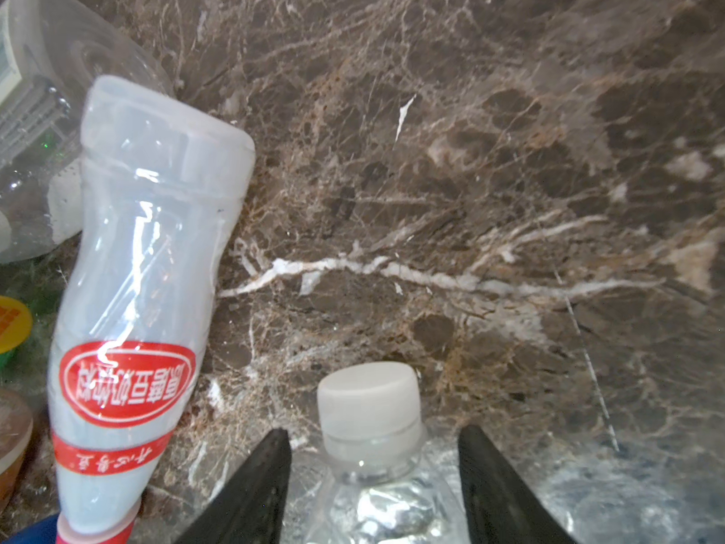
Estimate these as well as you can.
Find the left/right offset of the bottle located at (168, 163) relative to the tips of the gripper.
0.069 m to the left

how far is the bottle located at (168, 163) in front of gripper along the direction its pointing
~0.041 m

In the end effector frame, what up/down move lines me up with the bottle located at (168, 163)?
0.072 m up

